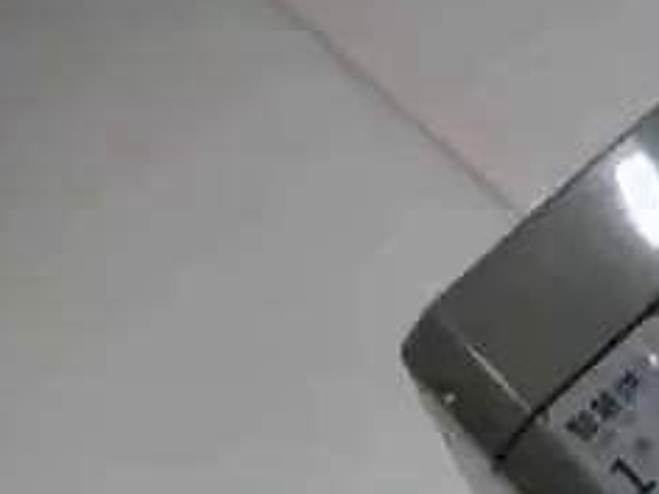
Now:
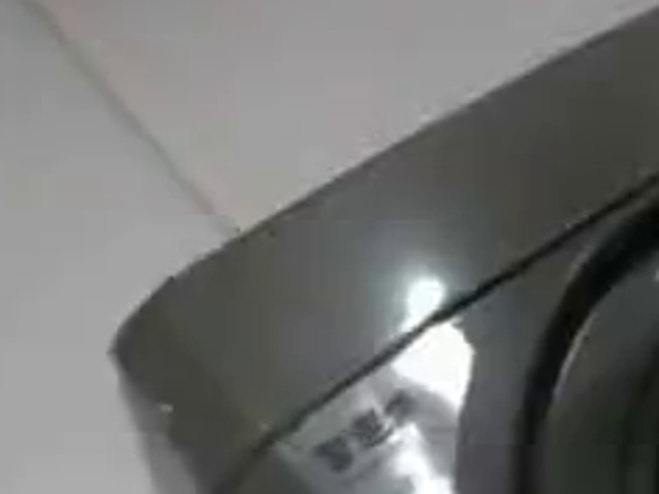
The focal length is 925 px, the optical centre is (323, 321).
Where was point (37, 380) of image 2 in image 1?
[320, 326]
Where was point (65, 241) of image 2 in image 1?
[321, 197]
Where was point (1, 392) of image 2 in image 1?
[293, 339]
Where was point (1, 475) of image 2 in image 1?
[306, 410]
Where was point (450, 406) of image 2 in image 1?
out of view
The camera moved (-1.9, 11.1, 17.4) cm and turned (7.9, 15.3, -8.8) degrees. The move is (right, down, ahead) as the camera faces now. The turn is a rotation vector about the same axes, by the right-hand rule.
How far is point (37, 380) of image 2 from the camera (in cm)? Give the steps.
Match in image 1: (320, 326)
Lens distortion: small
Corrected for the turn = (320, 326) rotated by (-7.9, -15.3, 8.8) degrees = (55, 437)
Parallax in y = 437 - 380 = 57 px
Pixels from centre = 437 - 321 = 116 px
Depth = (focal length × move down - pixels from centre × move ahead) / parallax = (925 × 11.1 - 116 × 17.4) / 57 = (10267.5 - 2018.4) / 57 = 8249.1 / 57 = 144.7 cm
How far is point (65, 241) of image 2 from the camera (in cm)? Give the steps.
Match in image 1: (321, 197)
Lens distortion: small
Corrected for the turn = (321, 197) rotated by (-7.9, -15.3, 8.8) degrees = (80, 305)
Parallax in y = 305 - 241 = 64 px
Pixels from centre = 305 - 321 = -16 px
Depth = (focal length × move down - pixels from centre × move ahead) / parallax = (925 × 11.1 - (-16) × 17.4) / 64 = (10267.5 - (-278.4)) / 64 = 10545.9 / 64 = 164.8 cm
